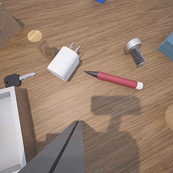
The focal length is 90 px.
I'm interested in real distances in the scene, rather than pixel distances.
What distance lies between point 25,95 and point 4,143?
7.3 cm

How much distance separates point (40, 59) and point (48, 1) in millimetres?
141

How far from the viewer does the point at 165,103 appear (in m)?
0.156

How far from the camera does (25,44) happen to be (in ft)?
0.611

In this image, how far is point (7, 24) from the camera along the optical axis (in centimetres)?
17.1

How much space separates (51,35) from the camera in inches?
7.48

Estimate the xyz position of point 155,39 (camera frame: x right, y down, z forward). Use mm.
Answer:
(154, -105, 186)

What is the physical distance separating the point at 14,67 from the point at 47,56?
2.55 inches

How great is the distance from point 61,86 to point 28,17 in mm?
164

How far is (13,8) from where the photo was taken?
0.673 feet

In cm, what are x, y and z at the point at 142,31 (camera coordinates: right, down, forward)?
(12.6, -12.2, 19.0)

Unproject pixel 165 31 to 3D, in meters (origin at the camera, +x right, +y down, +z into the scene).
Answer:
(0.181, -0.127, 0.190)

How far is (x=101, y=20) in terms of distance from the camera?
19.7cm

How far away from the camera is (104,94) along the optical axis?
0.162 meters

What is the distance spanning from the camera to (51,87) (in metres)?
0.167

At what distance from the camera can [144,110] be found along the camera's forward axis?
0.154m

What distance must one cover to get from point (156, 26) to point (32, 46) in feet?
0.886
